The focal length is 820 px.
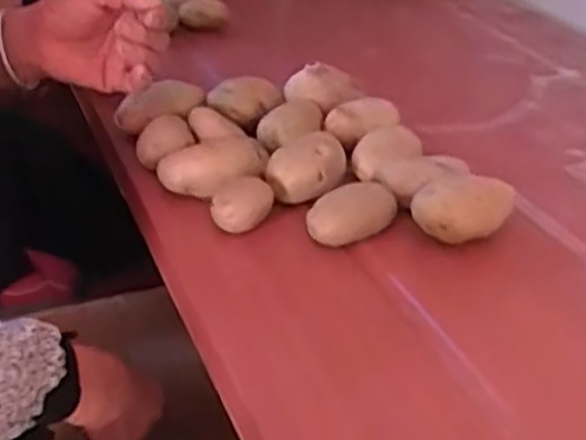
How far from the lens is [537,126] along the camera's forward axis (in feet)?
3.018

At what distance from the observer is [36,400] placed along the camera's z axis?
1.993 ft

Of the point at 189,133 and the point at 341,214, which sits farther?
the point at 189,133

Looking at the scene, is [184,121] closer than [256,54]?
Yes

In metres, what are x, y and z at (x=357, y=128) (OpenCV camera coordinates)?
(0.064, -0.091, 0.808)

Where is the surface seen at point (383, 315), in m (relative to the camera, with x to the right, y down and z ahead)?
(0.073, 0.077, 0.657)

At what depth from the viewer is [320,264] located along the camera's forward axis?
677 millimetres

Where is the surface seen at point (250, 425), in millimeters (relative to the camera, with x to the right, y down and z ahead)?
(-34, 168, 671)

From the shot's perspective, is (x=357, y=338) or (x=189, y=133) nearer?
(x=357, y=338)

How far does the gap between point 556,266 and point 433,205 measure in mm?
113

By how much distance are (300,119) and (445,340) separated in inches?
10.47

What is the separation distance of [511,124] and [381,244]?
0.325 metres

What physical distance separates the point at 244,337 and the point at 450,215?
19.8 cm

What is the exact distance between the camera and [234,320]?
67.1 centimetres

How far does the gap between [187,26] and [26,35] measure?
1.521ft

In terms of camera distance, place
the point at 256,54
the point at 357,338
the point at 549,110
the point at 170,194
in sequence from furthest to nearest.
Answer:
the point at 256,54 → the point at 549,110 → the point at 170,194 → the point at 357,338

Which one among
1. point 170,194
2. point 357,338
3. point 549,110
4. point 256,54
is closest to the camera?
point 357,338

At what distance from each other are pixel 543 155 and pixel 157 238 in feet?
1.355

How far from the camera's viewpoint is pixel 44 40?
0.728m

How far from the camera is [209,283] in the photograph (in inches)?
27.24

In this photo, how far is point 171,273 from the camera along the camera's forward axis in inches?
28.57

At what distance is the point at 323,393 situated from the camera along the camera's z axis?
2.163 ft

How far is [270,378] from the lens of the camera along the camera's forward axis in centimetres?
65.6
